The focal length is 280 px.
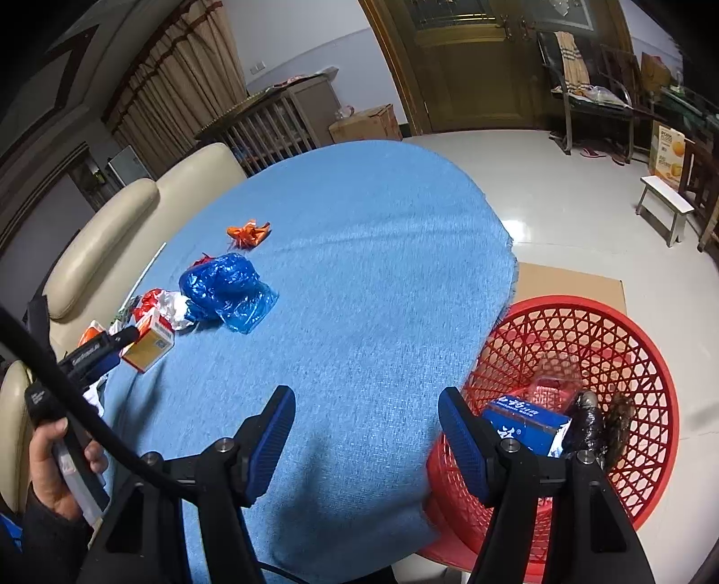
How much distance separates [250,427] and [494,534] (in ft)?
0.275

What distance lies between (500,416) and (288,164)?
70.7cm

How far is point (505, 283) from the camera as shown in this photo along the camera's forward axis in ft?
0.691

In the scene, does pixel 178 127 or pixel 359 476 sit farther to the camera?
pixel 178 127

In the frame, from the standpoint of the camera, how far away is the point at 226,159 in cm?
84.9

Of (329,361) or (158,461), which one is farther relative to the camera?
(329,361)

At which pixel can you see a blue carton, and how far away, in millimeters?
(525, 420), 227 millimeters

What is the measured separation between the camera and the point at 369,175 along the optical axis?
15.36 inches

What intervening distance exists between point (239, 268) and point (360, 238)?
0.132 meters

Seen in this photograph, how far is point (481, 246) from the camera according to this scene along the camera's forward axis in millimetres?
225

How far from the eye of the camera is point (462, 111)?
5.899ft

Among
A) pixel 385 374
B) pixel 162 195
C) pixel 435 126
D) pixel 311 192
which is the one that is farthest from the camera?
pixel 435 126

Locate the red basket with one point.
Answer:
(629, 341)

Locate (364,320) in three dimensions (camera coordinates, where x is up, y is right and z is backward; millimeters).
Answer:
(-3, 0, -218)

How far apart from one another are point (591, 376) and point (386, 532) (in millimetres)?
273

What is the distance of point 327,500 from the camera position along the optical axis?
14.1cm

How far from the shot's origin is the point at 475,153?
1.600 meters

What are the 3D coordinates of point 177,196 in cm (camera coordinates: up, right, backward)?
(39.7, -62.0, -70.3)

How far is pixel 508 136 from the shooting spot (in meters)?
1.659
